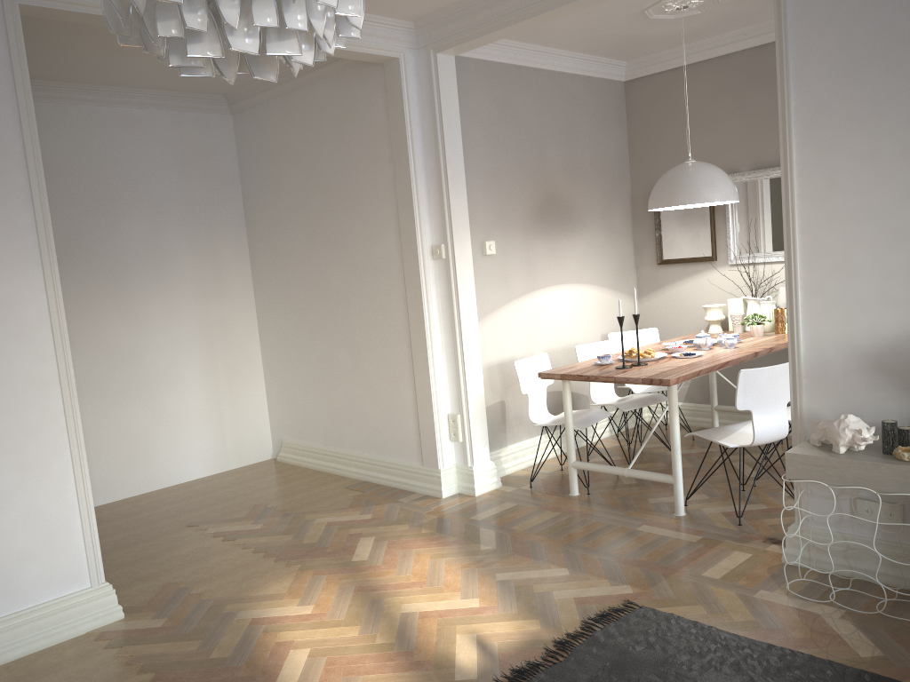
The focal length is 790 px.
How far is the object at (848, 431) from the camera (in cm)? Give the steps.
Edges: (809, 440), (875, 428)
Real size ~ 25.4 cm
Apparent size = sqrt((875 - 809)**2 + (440 - 428)**2) = 67 px
Distance from the camera = focal length * real size / apparent size = 790 * 25.4 / 67 = 299.5 cm
